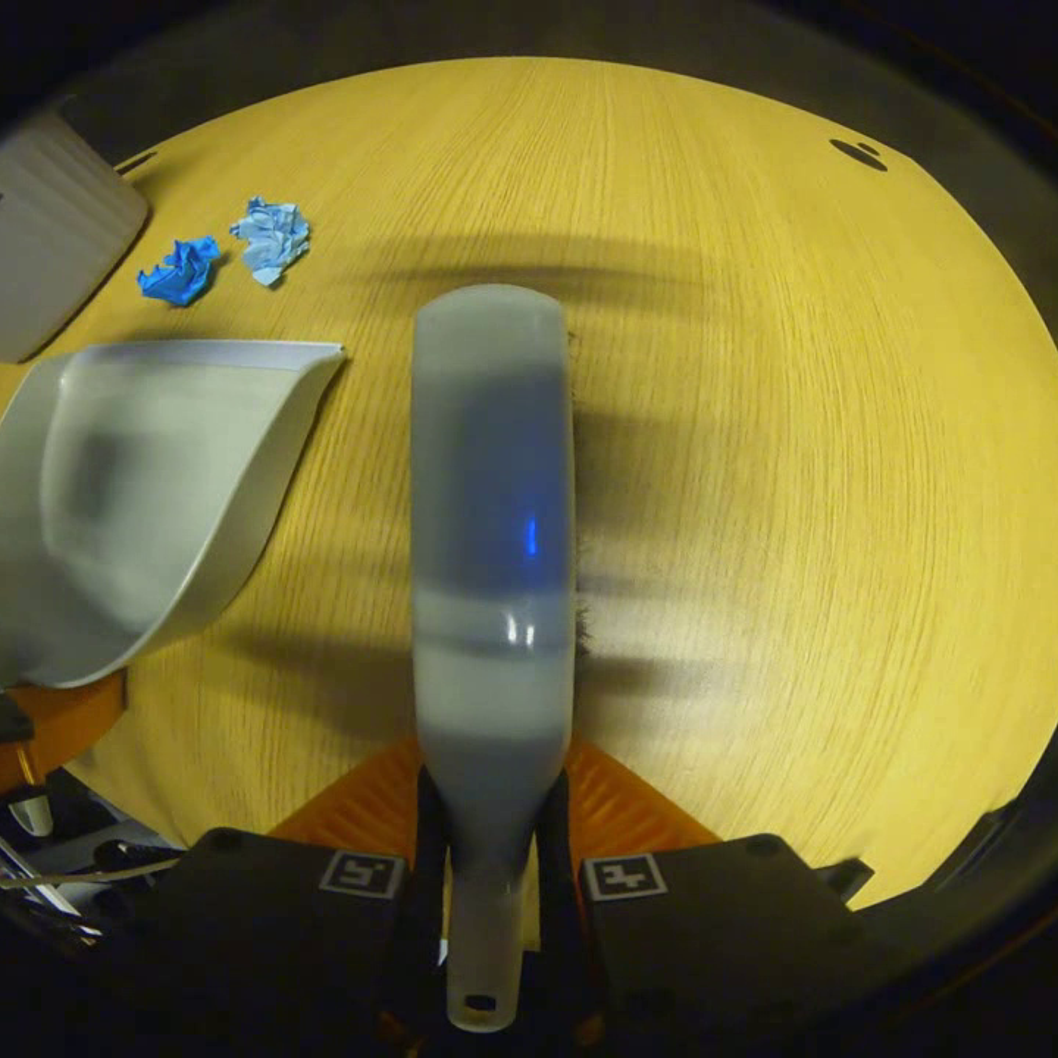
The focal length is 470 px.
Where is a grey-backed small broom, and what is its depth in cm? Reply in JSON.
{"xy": [488, 515], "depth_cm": 9.8}
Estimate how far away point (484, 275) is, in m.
0.152
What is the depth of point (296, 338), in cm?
15.8
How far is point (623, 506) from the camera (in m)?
0.139
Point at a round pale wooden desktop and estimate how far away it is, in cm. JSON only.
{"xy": [798, 443], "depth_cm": 13.0}
